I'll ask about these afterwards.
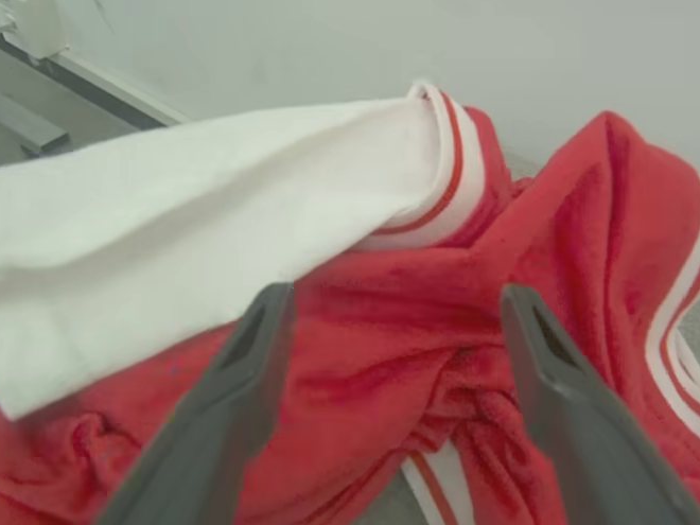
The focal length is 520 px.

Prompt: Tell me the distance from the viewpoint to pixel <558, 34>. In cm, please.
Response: 37.1 cm

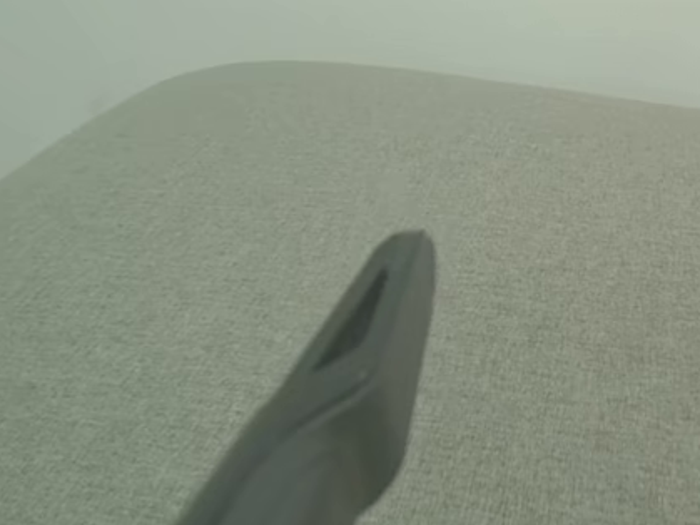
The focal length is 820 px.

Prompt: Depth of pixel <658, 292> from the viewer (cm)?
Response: 29.4 cm

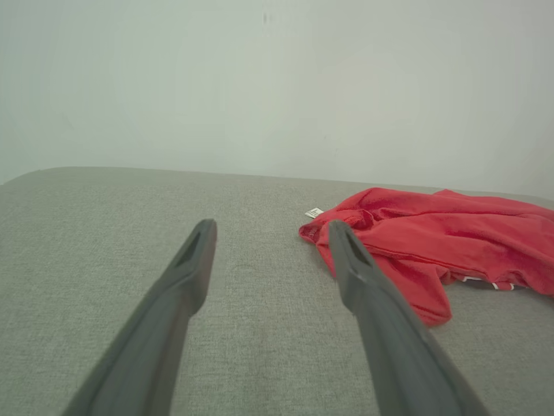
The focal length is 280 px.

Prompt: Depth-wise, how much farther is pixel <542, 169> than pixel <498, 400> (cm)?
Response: 58.3 cm

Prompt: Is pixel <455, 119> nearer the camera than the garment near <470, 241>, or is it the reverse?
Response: the garment near <470, 241>

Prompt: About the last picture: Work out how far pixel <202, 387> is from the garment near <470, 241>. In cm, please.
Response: 26.8 cm

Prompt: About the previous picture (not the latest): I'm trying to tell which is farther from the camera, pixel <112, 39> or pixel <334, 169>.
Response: pixel <112, 39>

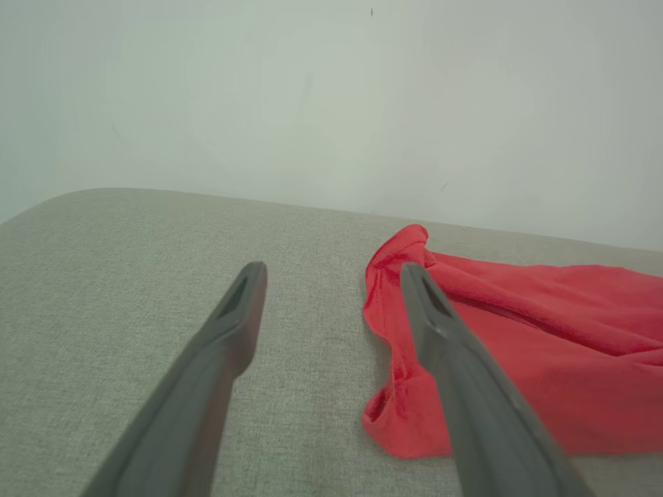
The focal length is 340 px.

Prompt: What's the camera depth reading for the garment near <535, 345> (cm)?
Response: 20.6 cm

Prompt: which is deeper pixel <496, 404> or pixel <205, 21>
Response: pixel <205, 21>

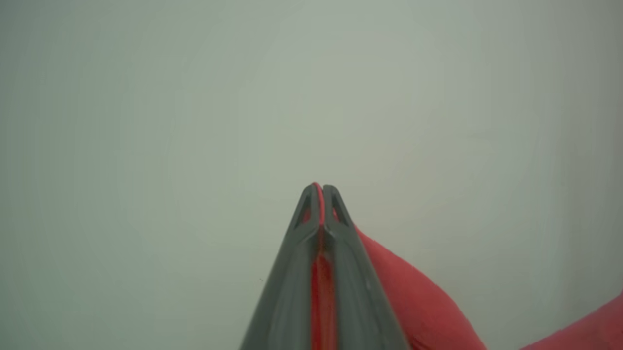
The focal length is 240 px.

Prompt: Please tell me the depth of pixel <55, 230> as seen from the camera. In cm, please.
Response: 28.8 cm

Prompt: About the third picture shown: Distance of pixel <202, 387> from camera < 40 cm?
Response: yep

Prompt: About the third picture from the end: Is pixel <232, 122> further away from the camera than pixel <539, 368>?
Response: yep

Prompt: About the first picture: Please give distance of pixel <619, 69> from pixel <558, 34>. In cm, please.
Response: 5.1 cm

